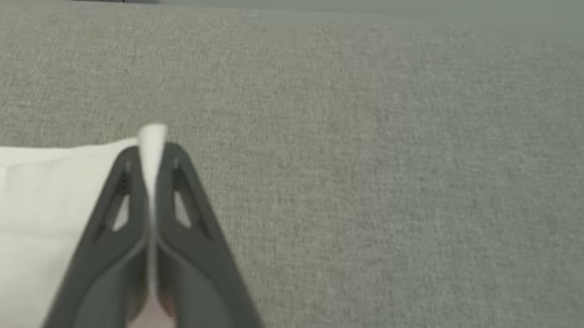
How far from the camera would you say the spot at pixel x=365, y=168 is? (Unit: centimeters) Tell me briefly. About 26.4 centimeters.
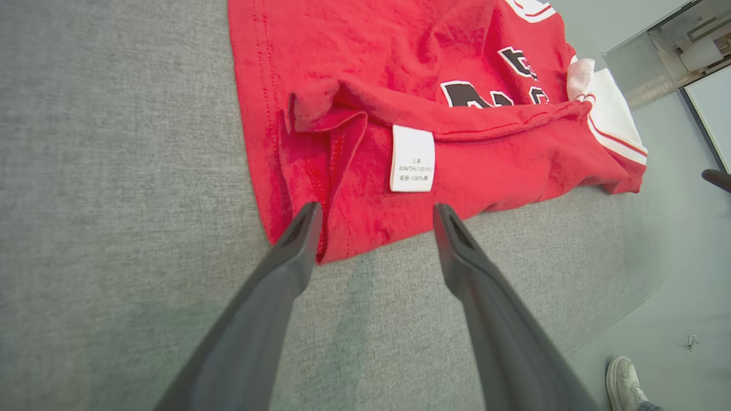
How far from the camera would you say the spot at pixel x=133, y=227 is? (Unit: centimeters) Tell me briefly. About 10.0 centimeters.
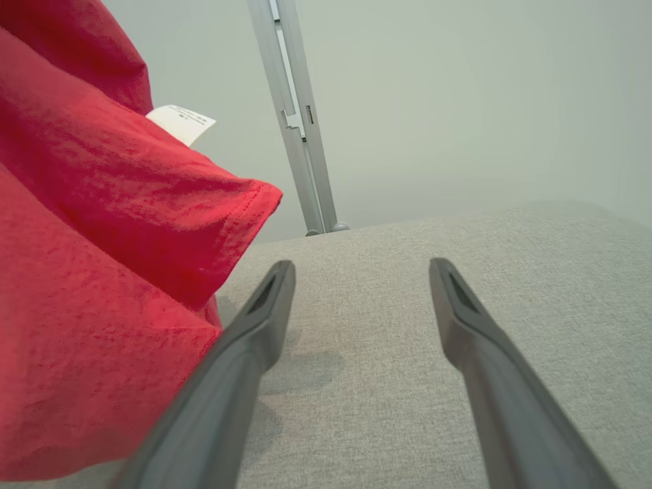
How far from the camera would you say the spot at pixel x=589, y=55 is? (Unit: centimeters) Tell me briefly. About 57.6 centimeters.
